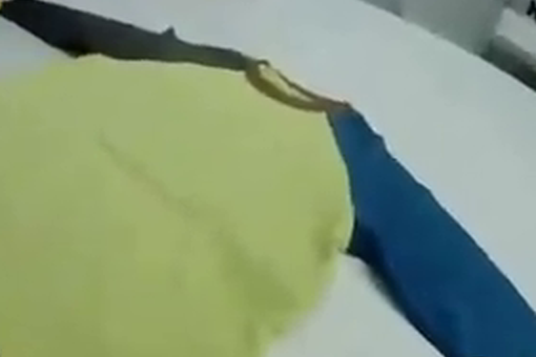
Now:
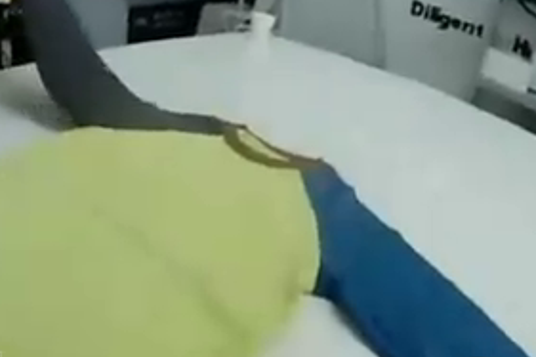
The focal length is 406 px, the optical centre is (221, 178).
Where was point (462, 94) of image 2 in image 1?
[477, 51]
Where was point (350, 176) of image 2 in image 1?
[376, 124]
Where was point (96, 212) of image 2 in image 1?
[106, 150]
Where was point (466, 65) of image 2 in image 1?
[480, 22]
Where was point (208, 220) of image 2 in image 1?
[232, 163]
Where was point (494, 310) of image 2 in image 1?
[521, 283]
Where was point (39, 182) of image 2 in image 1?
[41, 115]
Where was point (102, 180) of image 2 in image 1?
[112, 113]
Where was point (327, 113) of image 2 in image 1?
[349, 55]
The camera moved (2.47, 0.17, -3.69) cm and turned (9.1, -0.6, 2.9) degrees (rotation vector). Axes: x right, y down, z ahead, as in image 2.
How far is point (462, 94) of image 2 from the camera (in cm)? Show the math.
In image 1: (477, 51)
Lens distortion: too large to triangulate
Depth by eye ≈ 227.0 cm
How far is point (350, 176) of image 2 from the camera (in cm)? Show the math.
In image 1: (376, 124)
Lens distortion: too large to triangulate
Depth by eye ≈ 48.2 cm
